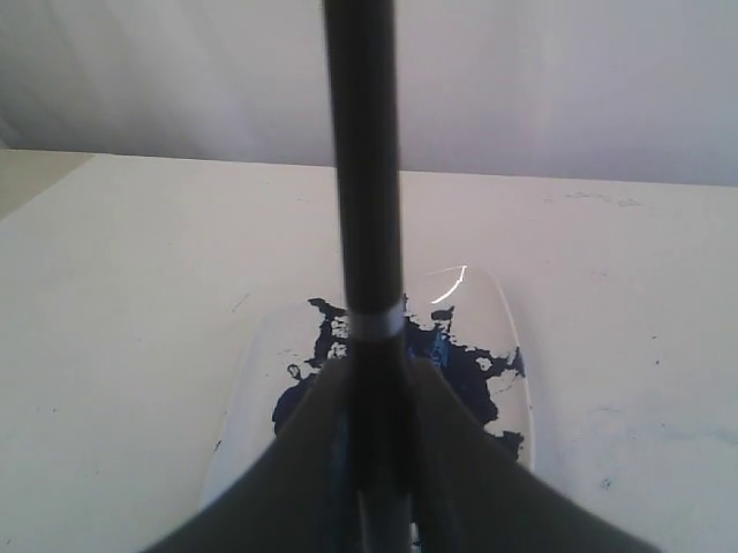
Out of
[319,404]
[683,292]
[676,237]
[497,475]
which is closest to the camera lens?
[497,475]

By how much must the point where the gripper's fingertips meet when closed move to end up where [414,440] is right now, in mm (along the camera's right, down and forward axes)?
(6, -3, -26)

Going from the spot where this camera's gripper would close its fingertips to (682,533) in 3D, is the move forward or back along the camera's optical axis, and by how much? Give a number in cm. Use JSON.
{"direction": "forward", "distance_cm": 19.2}

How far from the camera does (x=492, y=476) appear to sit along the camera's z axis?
0.075 metres

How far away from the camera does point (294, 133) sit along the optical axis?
2.936 ft

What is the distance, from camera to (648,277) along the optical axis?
1.511 feet

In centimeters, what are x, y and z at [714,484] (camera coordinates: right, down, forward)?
(19.7, 13.3, 32.6)

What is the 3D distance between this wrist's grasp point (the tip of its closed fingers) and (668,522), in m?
0.283

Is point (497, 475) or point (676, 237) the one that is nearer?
point (497, 475)

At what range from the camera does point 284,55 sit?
2.599 feet

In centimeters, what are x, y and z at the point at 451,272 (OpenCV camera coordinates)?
(7.7, 1.9, 52.8)

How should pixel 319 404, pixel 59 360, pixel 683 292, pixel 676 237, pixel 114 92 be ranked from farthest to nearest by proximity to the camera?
pixel 114 92 > pixel 59 360 > pixel 676 237 > pixel 683 292 > pixel 319 404

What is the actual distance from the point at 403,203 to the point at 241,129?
41.6 centimetres

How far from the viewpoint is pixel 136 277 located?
72.7 cm

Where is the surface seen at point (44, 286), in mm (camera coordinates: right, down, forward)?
(-445, 48, 788)

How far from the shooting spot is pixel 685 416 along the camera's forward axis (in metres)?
0.362

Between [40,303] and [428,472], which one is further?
[40,303]

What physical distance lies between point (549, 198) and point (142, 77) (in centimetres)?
76.7

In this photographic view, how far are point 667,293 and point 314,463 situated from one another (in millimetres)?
433

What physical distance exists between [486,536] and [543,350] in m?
0.398

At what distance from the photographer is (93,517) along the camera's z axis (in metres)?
0.447

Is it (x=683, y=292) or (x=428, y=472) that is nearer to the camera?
(x=428, y=472)

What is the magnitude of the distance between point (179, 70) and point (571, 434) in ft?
2.728

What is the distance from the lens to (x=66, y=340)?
0.660m

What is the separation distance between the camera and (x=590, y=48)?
22.18 inches

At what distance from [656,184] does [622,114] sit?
0.090m

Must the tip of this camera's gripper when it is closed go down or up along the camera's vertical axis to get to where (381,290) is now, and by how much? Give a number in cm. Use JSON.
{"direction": "up", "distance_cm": 2.8}
